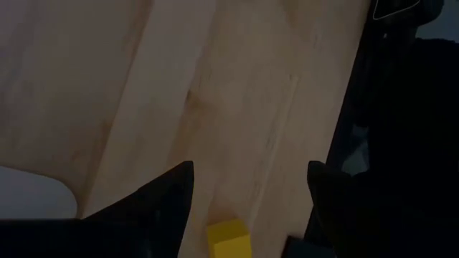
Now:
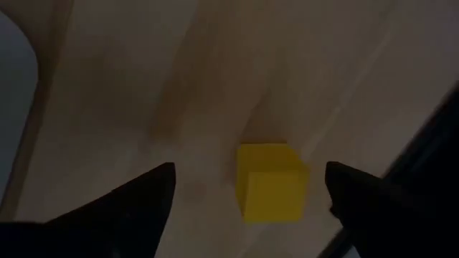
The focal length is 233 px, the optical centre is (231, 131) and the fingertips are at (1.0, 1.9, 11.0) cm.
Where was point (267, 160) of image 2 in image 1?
[224, 233]
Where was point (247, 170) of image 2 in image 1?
[212, 243]
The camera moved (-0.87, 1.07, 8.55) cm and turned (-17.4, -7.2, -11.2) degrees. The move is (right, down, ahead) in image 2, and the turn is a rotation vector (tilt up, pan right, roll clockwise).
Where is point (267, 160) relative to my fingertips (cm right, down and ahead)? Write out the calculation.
Same point in image 1: (224, 233)
Lens distortion: small
Corrected for the turn = (224, 233) rotated by (17.4, 7.2, 11.2) degrees = (241, 157)
Parallax in x = 241 - 267 = -26 px
Pixels from centre = 241 - 231 = 10 px
Depth = (focal length · move right - pixels from centre · move ahead) / parallax = (233 · (-0.87) - 10 · 8.55) / (-26) = (-202.71 - 85.5) / (-26) = -288.21 / (-26) = 11.1 cm
Right of the camera = (x - centre x) · depth / focal length = (267 - 231) · 11.1 / 233 = 1.7 cm
Down from the camera = (y - centre y) · depth / focal length = (160 - 131) · 11.1 / 233 = 1.4 cm
Offset = (right, down, depth) - fingertips = (1.7, 1.4, 11.1) - (1.0, 1.9, 11.0) = (0.7, -0.5, 0.1) cm
Would the fingertips close on that exact spot? yes
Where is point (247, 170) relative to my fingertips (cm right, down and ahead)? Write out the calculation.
Same point in image 1: (212, 243)
Lens distortion: small
Corrected for the turn = (212, 243) rotated by (17.4, 7.2, 11.2) degrees = (229, 162)
Parallax in x = 229 - 247 = -18 px
Pixels from centre = 229 - 231 = -2 px
Depth = (focal length · move right - pixels from centre · move ahead) / parallax = (233 · (-0.87) - (-2) · 8.55) / (-18) = (-202.71 - (-17.1)) / (-18) = -185.61 / (-18) = 10.3 cm
Right of the camera = (x - centre x) · depth / focal length = (247 - 231) · 10.3 / 233 = 0.7 cm
Down from the camera = (y - centre y) · depth / focal length = (170 - 131) · 10.3 / 233 = 1.7 cm
Offset = (right, down, depth) - fingertips = (0.7, 1.7, 10.3) - (1.0, 1.9, 11.0) = (-0.3, -0.2, -0.7) cm
Would the fingertips close on that exact spot? yes
